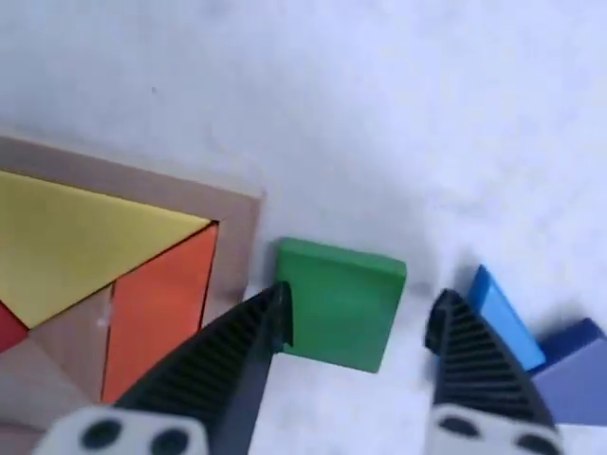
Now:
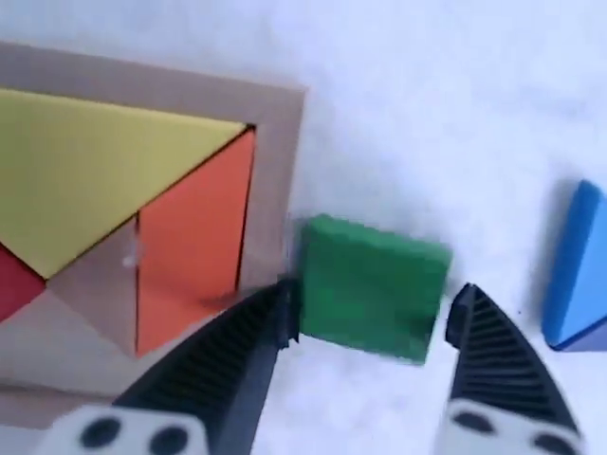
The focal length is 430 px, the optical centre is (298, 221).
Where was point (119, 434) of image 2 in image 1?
on the gripper
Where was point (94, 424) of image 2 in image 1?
on the gripper
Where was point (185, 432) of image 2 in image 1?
on the gripper
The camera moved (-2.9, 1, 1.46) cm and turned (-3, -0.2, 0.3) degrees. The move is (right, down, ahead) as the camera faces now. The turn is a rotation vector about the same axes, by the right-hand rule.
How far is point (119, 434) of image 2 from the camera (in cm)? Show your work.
Match in image 1: it moves with the camera, so can't triangulate
Depth ≈ 7.1 cm
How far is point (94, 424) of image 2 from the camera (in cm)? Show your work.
Match in image 1: it moves with the camera, so can't triangulate
Depth ≈ 7.2 cm
